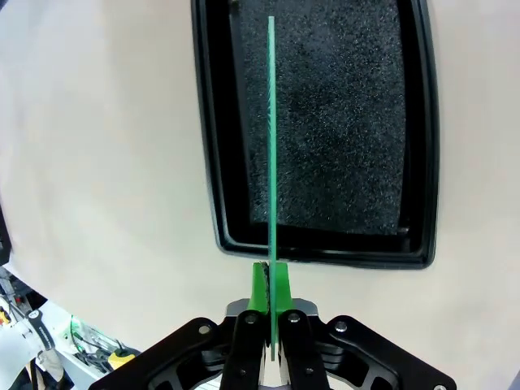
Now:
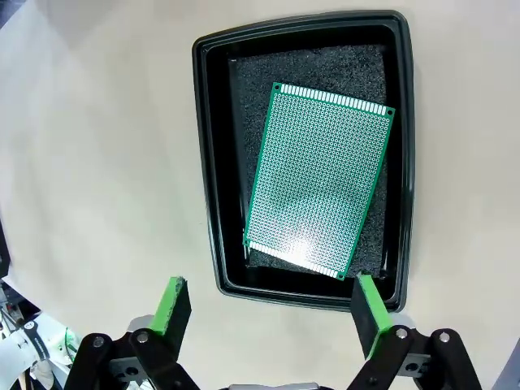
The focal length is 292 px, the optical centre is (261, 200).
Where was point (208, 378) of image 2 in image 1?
hidden
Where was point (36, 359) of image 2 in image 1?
[42, 349]
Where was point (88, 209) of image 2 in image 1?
[84, 179]
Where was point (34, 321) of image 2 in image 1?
[39, 310]
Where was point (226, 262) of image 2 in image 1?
[227, 219]
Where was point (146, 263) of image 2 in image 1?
[144, 233]
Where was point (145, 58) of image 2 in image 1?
[141, 13]
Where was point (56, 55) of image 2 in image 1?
[51, 26]
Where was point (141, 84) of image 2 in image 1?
[136, 40]
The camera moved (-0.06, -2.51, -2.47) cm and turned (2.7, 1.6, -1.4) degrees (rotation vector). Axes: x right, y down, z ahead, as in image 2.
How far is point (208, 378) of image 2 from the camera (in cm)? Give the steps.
Match in image 1: hidden, so can't triangulate
Depth by eye ≈ 30.5 cm
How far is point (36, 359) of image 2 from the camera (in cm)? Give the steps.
Match in image 1: (42, 349)
Lens distortion: too large to triangulate
Depth by eye ≈ 58.7 cm
